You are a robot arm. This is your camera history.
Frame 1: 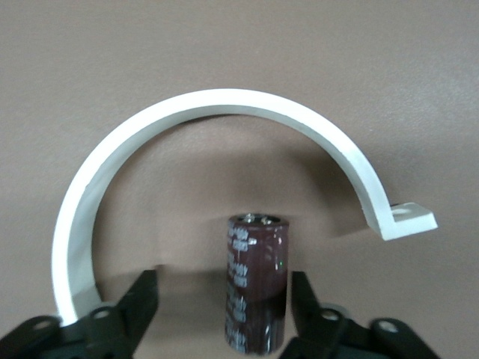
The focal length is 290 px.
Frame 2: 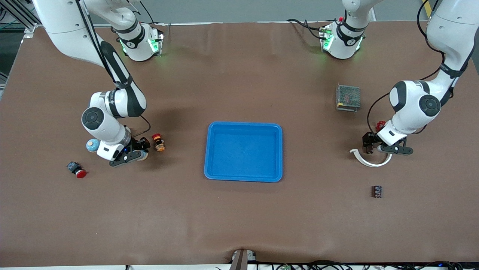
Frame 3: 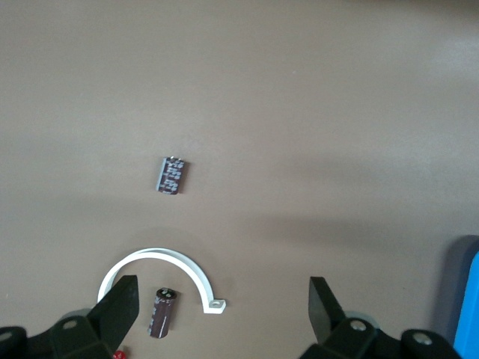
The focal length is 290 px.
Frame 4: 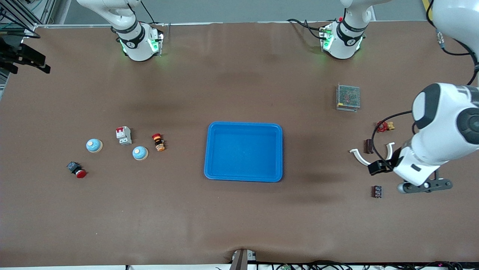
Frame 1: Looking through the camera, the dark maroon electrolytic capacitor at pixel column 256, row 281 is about 0.13 m away.
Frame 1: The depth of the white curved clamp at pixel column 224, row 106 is 0.13 m.
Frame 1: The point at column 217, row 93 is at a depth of 0.13 m.
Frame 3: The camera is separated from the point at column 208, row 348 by 0.43 m.
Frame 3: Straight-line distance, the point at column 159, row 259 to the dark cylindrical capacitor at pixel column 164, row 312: 0.07 m.
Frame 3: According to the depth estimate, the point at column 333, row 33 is 0.38 m from the camera.
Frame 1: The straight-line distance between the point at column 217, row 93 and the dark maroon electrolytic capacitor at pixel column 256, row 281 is 0.08 m.
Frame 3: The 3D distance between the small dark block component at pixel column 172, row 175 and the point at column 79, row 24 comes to 0.25 m.
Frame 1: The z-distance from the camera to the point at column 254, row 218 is 0.14 m.
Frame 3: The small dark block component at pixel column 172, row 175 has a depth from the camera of 0.39 m.
